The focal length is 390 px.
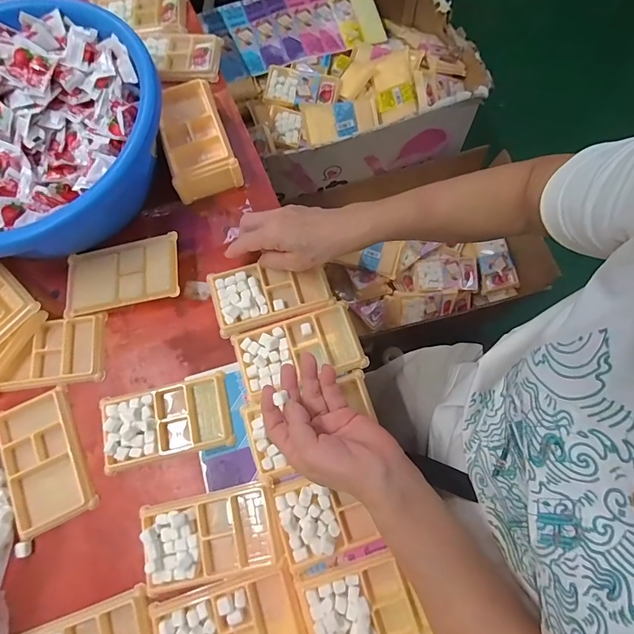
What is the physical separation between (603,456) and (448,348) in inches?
12.97

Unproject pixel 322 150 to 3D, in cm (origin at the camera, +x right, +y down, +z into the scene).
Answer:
(0.9, -29.0, 68.7)

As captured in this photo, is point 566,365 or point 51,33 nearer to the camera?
point 566,365

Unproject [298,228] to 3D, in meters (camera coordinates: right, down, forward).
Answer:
(-0.019, -0.091, 0.405)

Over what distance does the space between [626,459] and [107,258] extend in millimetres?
519

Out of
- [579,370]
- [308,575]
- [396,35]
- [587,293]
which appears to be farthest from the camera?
[396,35]

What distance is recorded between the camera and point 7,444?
42.2 cm

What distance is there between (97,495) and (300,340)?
0.266 meters

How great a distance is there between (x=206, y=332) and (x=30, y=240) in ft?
0.635

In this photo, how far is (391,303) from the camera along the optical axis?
30.33 inches

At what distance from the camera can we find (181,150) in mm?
472

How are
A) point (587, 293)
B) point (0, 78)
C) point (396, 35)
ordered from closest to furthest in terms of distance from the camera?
1. point (587, 293)
2. point (0, 78)
3. point (396, 35)

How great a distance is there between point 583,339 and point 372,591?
0.296 metres

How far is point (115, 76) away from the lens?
0.450m

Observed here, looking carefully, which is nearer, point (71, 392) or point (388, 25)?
point (71, 392)

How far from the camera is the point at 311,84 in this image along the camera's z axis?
0.723 metres

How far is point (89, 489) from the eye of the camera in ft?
1.345

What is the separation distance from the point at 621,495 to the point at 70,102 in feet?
2.078

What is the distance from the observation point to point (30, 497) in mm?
407

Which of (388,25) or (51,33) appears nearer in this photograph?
(51,33)

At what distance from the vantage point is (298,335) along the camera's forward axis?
45.0 centimetres

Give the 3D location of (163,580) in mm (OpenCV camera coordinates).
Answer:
(-147, 251, 375)

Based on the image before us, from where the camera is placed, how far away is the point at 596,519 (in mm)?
238
